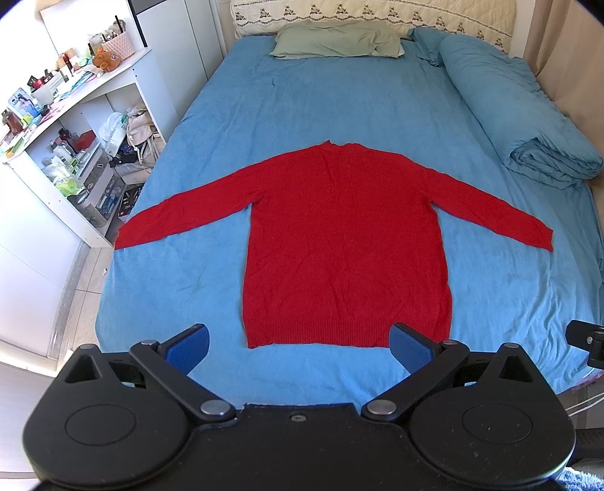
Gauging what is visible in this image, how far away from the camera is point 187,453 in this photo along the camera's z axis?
42 mm

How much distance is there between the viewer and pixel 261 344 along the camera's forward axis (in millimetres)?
489

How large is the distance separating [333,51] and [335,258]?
109.1cm

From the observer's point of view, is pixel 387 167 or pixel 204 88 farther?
pixel 204 88

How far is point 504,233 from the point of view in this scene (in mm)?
560

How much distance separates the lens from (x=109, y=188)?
3.364 feet

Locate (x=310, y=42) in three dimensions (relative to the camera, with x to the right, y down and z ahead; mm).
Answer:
(46, -1017, 1043)

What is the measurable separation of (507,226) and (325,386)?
585 mm

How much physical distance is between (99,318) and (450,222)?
2.808 ft

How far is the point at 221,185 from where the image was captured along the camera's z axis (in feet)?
2.24

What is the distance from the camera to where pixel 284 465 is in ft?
0.14

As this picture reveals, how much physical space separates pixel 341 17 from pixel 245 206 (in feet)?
4.44

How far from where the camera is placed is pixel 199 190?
26.52 inches

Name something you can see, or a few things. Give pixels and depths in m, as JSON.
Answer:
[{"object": "green pillow", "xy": [336, 40], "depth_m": 1.025}, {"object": "blue bed", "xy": [302, 102], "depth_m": 0.856}, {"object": "rolled blue duvet", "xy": [517, 125], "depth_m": 0.589}, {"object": "red long-sleeved sweater", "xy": [345, 246], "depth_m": 0.569}]

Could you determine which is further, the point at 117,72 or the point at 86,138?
the point at 86,138

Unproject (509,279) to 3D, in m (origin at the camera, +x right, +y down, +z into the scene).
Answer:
(0.475, 0.053, 0.506)

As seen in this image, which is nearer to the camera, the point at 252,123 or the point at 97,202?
the point at 252,123

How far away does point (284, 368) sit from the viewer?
1.534 feet
